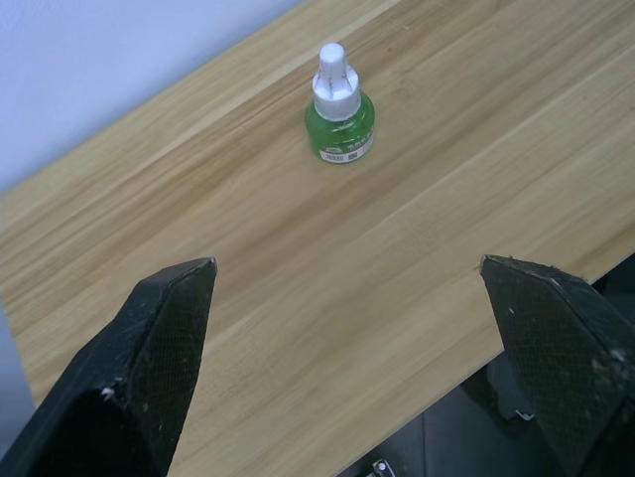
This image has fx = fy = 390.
Q1. Tell me if the white ribbed cap located at 335,81 is wider than 1.1 cm.
(a) Yes (b) No
A1. a

Q2. Camera distance of the bottle located at 340,113?
(a) 46.9 cm (b) 21.7 cm (c) 10.1 cm (d) 4.7 cm
A2. b

Q3. Give the true size of the white ribbed cap located at 335,81 along its longest axis.
(a) 4.0 cm (b) 12.9 cm (c) 7.2 cm
A3. a

Q4. dist the bottle located at 340,113 to the white ribbed cap located at 335,81?
(a) 1.9 cm (b) 3.3 cm
A4. a

